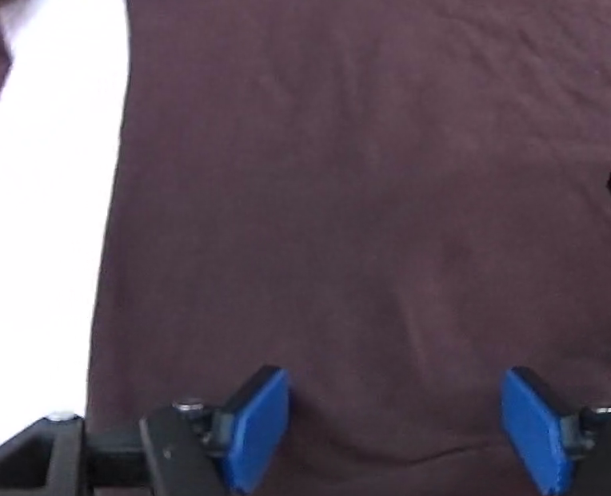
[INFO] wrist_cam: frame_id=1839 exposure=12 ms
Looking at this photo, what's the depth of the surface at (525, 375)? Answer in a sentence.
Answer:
Relative to the camera, the surface at (525, 375) sits at a depth of 129 millimetres.
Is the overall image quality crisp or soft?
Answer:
Soft
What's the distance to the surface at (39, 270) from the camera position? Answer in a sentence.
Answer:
The depth of the surface at (39, 270) is 211 millimetres.
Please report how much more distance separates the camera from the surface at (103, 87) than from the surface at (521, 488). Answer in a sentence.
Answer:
The depth of the surface at (103, 87) exceeds that of the surface at (521, 488) by 115 millimetres.
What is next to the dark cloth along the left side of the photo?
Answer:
A bright white area is next to the dark cloth on the left.
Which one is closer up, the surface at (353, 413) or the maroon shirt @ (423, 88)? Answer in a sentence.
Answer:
The surface at (353, 413) and the maroon shirt @ (423, 88) differ in depth, and the closer of them is the surface at (353, 413).
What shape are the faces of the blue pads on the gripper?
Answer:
They are flat and roughly four-sided.
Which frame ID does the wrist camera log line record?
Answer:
The log line records frame ID 1839.
